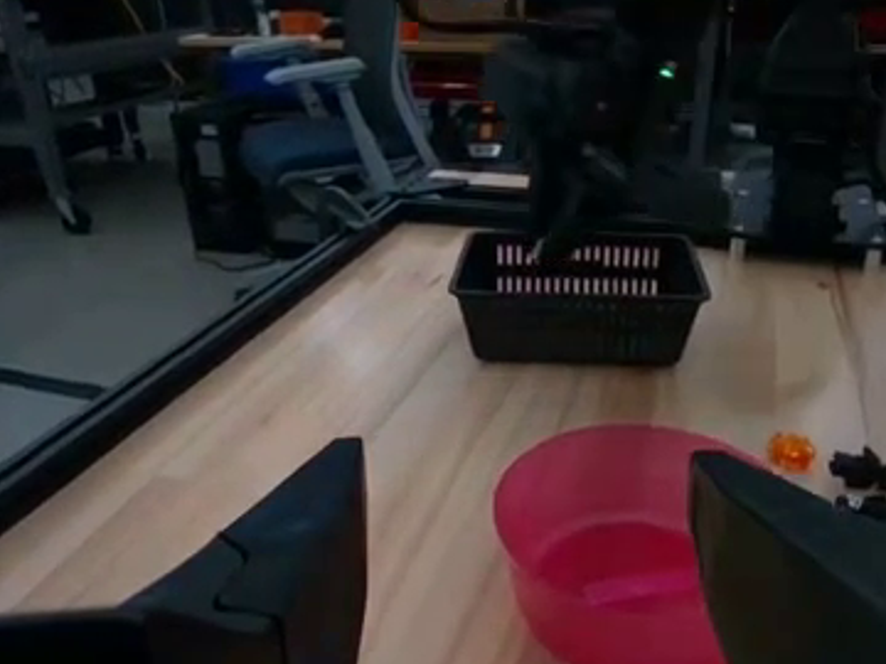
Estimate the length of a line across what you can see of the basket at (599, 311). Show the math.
Real size ≈ 14.7 cm
Edges: (456, 295), (704, 301)
Size in pixels = √((704 − 456)² + (301 − 295)²) = 248 px
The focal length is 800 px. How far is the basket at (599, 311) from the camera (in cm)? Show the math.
Distance = focal length × real size ÷ size in pixels = 800 × 14.7 ÷ 248 = 47.4 cm
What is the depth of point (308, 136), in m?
2.388
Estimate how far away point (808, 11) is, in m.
0.589
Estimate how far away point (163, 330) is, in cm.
236.0
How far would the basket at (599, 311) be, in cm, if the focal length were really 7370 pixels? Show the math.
Distance = focal length × real size ÷ size in pixels = 7370 × 14.7 ÷ 248 = 436.9 cm
